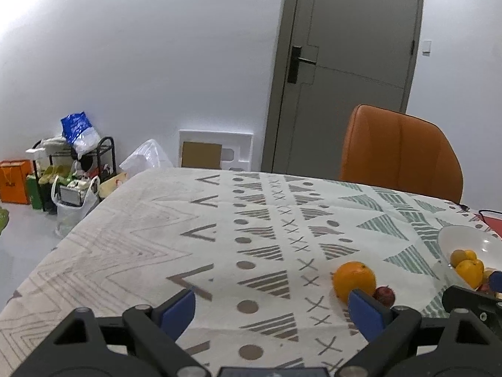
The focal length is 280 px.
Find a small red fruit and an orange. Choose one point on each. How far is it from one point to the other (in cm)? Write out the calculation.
Small red fruit: pixel (386, 293), depth ≈ 24.3 cm
Orange: pixel (353, 275), depth ≈ 24.4 cm
Offset across the image ≈ 4.0 cm
Depth offset = 24.4 − 24.3 = 0.1 cm
Straight-line distance = √(offset across the image² + depth offset²) = √(4.0² + 0.1²) = 4.0 cm
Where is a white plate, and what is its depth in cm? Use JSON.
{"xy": [495, 253], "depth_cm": 32.7}
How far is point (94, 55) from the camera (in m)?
1.24
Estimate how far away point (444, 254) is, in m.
0.30
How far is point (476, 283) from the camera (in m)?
0.26
